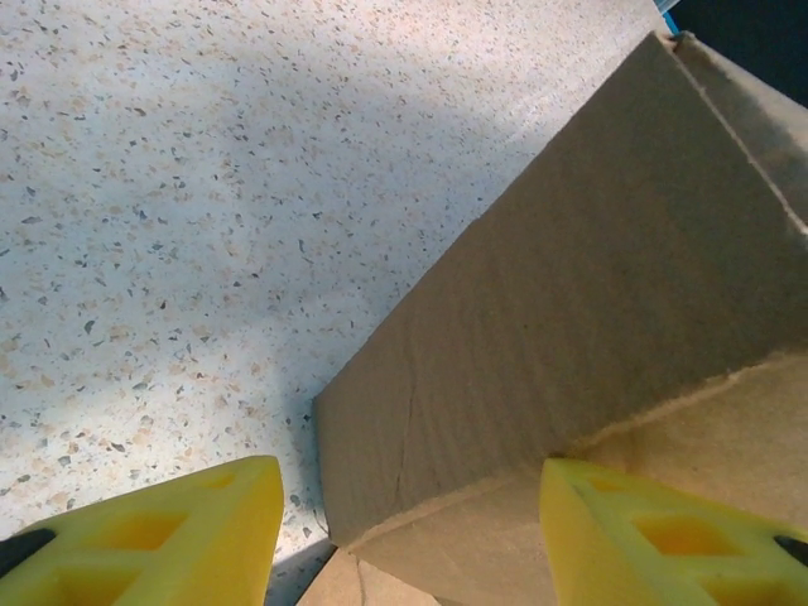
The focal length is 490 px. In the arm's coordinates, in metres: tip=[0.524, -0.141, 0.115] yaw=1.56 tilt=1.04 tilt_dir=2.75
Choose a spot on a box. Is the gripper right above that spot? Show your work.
Box: at (530, 354)
Going straight down, the gripper lands at: (257, 507)
Gap right in the image ≈ 0.017 m
Gap up in the image ≈ 0.023 m
Image right, in the arm's axes = (cos(yaw), sin(yaw)) = (cos(1.56), sin(1.56)) = (0.011, 1.000)
Image up, in the arm's axes = (-sin(yaw), cos(yaw)) = (-1.000, 0.011)
Move = gap right × image right + gap up × image up = 0.017 × (0.011, 1.000) + 0.023 × (-1.000, 0.011) = (-0.023, 0.017) m
New position = tip + move = (0.524, -0.141) + (-0.023, 0.017) = (0.501, -0.124) m
Distance to move = √((-0.023)² + 0.017²) = 0.029 m
Lined up (within 0.02 m)? 0.029 ≥ 0.02, so no
